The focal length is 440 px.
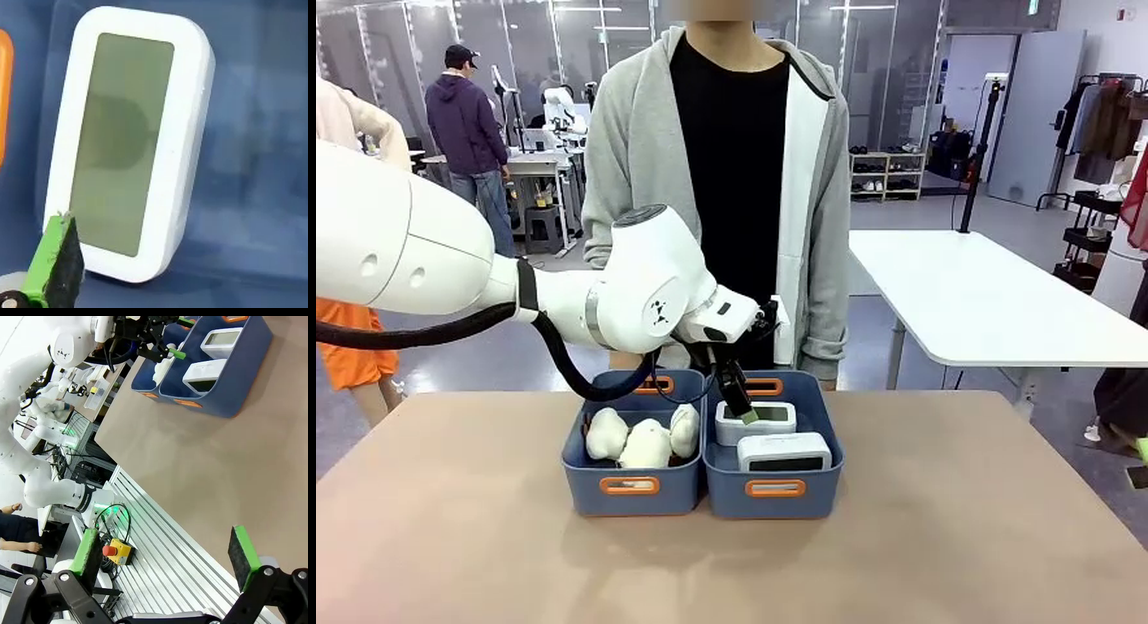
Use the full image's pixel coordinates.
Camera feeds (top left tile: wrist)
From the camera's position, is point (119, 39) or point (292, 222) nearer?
point (119, 39)

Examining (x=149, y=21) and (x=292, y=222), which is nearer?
(x=149, y=21)

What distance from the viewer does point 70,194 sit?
0.220 metres

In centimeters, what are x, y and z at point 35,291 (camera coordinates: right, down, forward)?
(-3.0, 3.5, 10.4)

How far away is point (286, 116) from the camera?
0.242m

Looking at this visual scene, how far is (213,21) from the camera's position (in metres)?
0.248

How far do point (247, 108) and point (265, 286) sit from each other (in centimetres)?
10.6

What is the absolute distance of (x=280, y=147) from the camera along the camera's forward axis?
9.64 inches

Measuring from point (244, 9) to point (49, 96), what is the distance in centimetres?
13.3

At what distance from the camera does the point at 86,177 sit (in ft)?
0.713

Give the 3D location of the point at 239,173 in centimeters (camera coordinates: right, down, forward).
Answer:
(4.9, 1.2, 25.2)

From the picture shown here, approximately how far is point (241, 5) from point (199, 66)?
0.219 feet

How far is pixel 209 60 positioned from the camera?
0.705 ft

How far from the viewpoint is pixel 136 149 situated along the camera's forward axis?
8.28 inches

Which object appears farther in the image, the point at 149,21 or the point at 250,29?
the point at 250,29

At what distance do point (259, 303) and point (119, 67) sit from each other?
146mm

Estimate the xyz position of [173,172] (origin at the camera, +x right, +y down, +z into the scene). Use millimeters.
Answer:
(9, 9, 207)

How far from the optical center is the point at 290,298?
234 mm

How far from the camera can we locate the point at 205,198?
0.848 feet

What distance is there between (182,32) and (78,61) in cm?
5.5

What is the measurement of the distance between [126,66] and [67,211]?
7.9 cm
